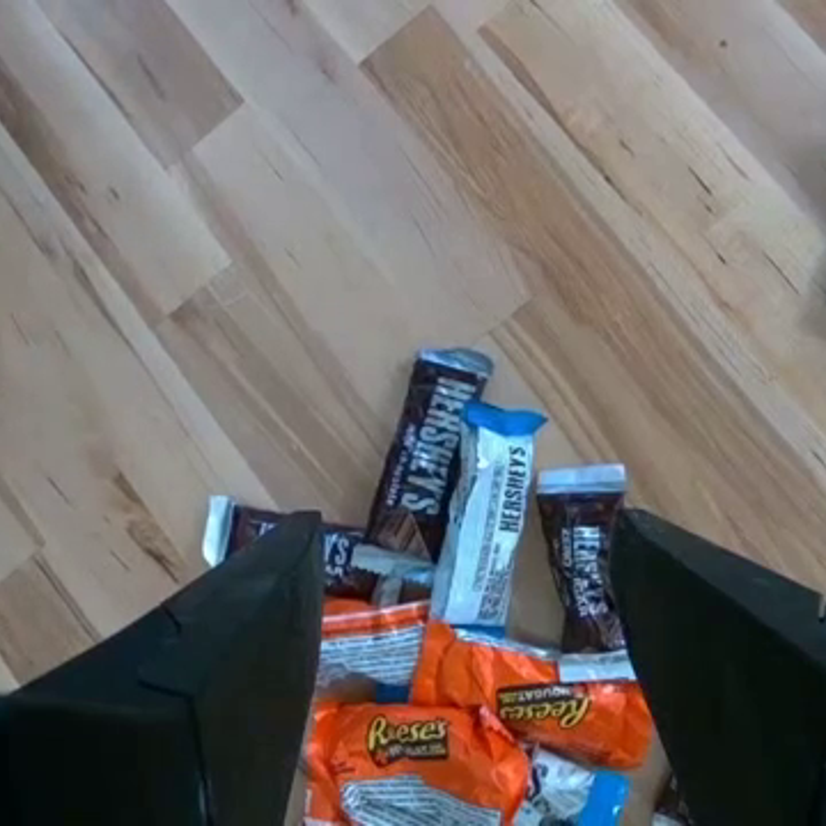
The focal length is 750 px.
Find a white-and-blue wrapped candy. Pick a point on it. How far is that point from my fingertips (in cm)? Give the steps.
Where the fingertips would meet: pixel (481, 543), depth ≈ 10.9 cm
White-and-blue wrapped candy: pixel (489, 517), depth ≈ 26.4 cm
Ahead = object depth - fingertip depth = 26.4 - 10.9 = 15.5 cm
Right of the fingertips ≈ 1.8 cm
Down from the fingertips ≈ 1.7 cm
Distance = √(ahead² + right² + down²) = √(15.5² + 1.8² + 1.7²) = 15.7 cm
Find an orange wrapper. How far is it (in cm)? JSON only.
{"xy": [404, 746], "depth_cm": 25.3}
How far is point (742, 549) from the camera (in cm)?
26.8
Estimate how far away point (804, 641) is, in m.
0.067
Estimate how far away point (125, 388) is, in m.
0.306
